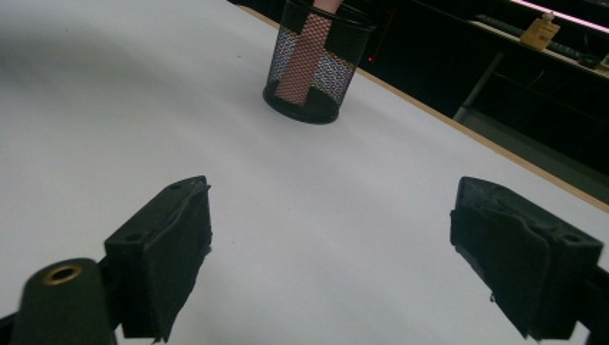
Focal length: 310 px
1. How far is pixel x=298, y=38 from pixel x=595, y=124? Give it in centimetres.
Approximately 163.6 cm
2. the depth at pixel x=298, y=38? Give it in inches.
Approximately 10.4 in
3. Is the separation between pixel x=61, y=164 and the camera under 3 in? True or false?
False
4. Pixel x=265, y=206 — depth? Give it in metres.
Approximately 0.199 m
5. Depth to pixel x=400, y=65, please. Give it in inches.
Approximately 69.3 in
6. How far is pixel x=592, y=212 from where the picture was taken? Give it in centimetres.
Approximately 33.5 cm
